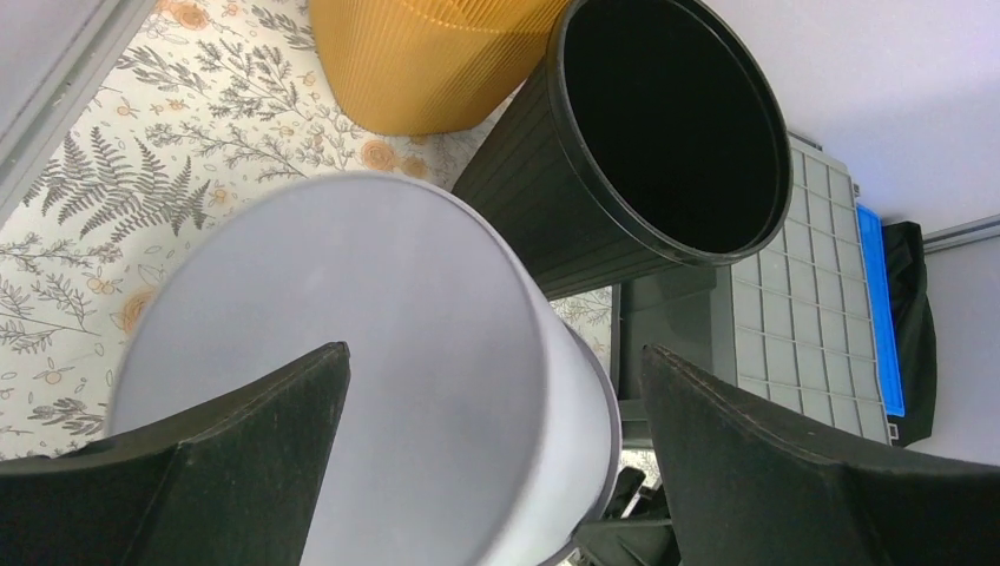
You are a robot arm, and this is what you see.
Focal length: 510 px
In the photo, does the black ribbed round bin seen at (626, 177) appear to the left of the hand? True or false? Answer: False.
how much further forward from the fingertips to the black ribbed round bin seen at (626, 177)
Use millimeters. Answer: 355 millimeters.
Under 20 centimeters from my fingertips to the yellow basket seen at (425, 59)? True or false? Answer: False.
